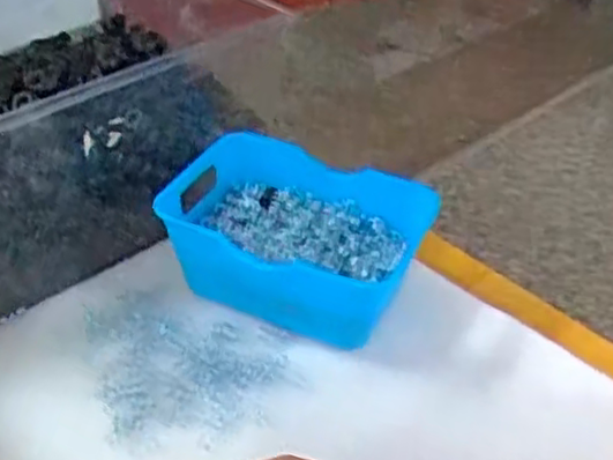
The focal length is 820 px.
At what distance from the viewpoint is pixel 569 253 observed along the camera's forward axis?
1.321m

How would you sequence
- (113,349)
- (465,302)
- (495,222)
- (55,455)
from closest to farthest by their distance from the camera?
(55,455), (113,349), (465,302), (495,222)

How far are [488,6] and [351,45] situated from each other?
37.4 centimetres

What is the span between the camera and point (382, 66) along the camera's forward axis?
5.522ft

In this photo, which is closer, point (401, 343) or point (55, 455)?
point (55, 455)

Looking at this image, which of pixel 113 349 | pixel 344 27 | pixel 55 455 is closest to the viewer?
pixel 55 455

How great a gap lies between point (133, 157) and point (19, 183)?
68 mm

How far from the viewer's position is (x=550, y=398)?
0.463 meters

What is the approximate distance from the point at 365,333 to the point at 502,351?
0.083 meters

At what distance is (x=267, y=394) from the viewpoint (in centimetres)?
44.8

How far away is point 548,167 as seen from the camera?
57.16 inches

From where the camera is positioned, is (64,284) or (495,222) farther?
(495,222)

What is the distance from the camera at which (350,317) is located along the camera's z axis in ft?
1.539

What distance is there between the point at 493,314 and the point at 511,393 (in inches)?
2.20

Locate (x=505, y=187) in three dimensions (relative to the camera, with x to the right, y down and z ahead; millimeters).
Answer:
(337, -72, 1390)

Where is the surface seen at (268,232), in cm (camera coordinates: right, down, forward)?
(-2.4, 0.2, 50.6)

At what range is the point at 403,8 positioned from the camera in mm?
1621

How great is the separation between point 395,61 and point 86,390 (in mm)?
1354

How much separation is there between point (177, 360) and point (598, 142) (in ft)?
4.214

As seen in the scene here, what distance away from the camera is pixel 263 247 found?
0.493 m

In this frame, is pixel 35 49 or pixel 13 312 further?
pixel 35 49

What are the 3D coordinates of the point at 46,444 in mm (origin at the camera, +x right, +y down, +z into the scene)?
(-134, 110, 419)

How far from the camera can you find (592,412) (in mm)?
456
